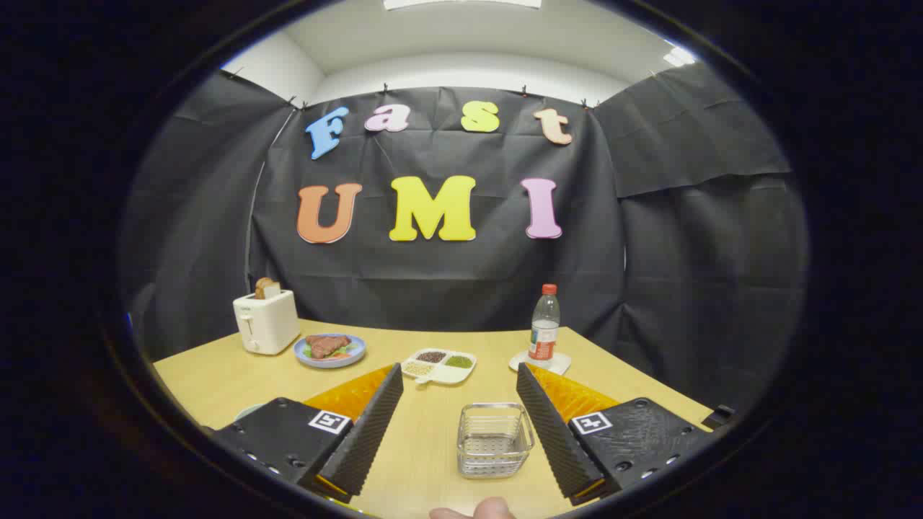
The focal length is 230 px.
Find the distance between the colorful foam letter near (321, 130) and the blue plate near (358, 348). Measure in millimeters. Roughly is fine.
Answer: Approximately 1269 mm.
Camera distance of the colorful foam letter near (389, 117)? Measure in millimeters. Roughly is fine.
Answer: Approximately 921 mm.
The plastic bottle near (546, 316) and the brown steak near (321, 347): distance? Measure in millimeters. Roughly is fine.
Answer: Approximately 556 mm.
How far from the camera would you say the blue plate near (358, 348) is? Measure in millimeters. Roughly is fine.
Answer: Approximately 527 mm.
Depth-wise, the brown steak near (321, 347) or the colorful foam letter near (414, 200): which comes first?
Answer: The brown steak.
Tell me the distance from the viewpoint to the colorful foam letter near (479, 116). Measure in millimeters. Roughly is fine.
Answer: Approximately 973 mm.
